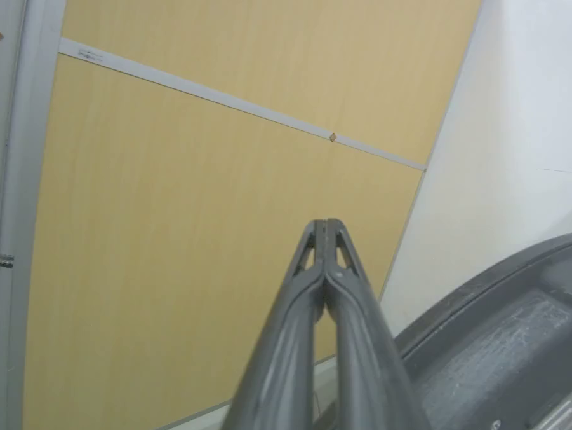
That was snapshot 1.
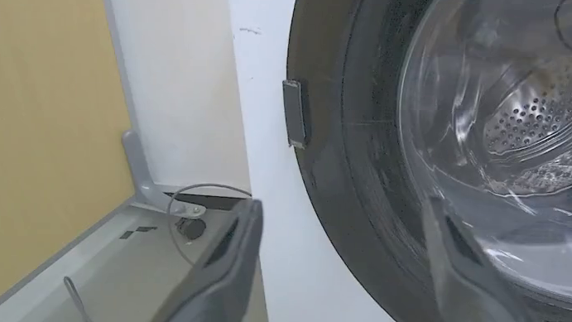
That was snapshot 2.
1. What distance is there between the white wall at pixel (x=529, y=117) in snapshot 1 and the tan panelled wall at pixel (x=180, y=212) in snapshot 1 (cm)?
92.8
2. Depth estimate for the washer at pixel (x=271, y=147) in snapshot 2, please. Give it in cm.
42.8
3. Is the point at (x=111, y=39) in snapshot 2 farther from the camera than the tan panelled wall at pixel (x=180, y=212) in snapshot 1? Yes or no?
Yes.
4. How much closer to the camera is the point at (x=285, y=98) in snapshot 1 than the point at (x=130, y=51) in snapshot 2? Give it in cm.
47.1
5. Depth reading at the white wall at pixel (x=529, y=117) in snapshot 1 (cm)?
77.4
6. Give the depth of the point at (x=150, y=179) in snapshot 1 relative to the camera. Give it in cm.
50.8
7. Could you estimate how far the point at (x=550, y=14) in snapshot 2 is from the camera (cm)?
33.7
